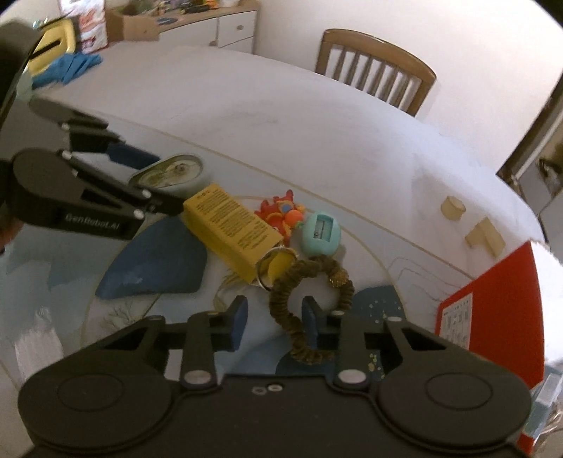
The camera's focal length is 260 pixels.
Query: Out of the surface at (442, 96) and the surface at (471, 314), which is closer in?
Result: The surface at (471, 314).
Query: camera to the surface at (153, 374) longer than camera to the surface at (420, 288)? Yes or no?
Result: No.
Query: Range to the surface at (280, 272) in mm?
Result: 164 mm.
Query: Which is nearer to us in this shot, the surface at (177, 164) or the surface at (279, 384)?
Result: The surface at (279, 384).
Query: Tell me the distance between the surface at (280, 272) and the surface at (279, 384). Answer in mm.
Result: 110 mm.
Query: Calculate the distance from the surface at (153, 374) to the surface at (442, 96). Answer in mm.
Result: 1217 mm.
